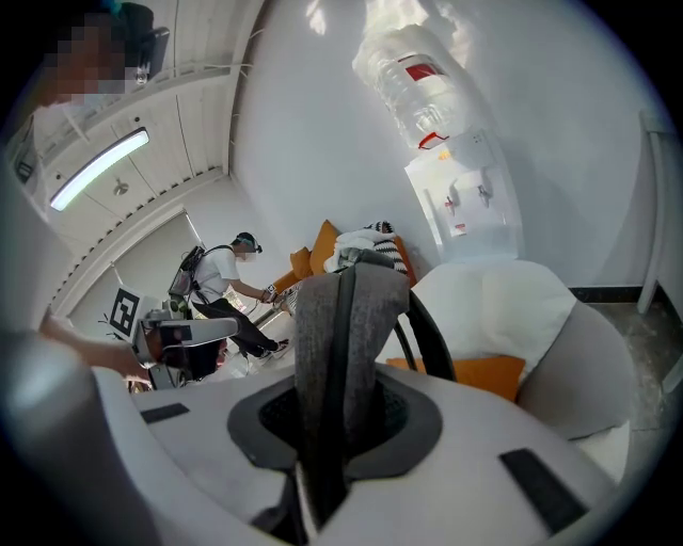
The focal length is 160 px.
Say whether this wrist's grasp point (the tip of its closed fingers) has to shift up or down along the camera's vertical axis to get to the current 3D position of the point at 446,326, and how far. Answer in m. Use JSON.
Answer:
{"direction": "down", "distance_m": 0.090}

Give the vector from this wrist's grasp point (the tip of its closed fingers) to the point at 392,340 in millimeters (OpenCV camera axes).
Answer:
(176, 156, 400)

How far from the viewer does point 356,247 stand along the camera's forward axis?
857 mm

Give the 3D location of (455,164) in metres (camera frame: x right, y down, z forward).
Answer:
(0.328, -0.329, 0.350)

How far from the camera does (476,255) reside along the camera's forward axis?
0.47m

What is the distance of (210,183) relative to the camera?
2108 millimetres

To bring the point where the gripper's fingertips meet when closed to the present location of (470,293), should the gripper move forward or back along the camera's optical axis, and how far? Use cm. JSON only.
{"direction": "forward", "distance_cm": 26.6}

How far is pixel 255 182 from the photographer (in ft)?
6.29

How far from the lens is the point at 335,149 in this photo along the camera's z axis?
0.91 m

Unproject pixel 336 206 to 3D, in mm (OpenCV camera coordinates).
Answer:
(-40, -576, 1218)

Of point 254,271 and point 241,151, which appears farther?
point 254,271

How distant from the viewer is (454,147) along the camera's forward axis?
318 millimetres

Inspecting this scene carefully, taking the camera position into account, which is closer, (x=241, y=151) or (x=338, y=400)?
(x=338, y=400)

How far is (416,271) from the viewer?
3.446ft

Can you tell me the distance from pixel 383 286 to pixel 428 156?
20.78 inches

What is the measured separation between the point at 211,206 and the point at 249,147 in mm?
1287

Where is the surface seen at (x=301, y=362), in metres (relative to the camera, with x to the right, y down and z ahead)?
(-0.020, 0.042, 0.074)

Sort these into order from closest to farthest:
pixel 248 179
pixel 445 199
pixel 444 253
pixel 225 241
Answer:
pixel 445 199
pixel 444 253
pixel 248 179
pixel 225 241

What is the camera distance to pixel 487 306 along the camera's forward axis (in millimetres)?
332

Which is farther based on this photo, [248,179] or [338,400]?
[248,179]

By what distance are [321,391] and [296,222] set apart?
75.77 inches

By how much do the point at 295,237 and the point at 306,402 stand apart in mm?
2102

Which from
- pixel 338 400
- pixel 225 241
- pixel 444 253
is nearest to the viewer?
pixel 338 400

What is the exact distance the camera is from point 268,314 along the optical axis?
2715mm

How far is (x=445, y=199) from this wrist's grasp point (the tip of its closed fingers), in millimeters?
572

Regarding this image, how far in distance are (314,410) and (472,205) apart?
0.61 metres

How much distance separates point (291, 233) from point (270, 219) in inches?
21.85
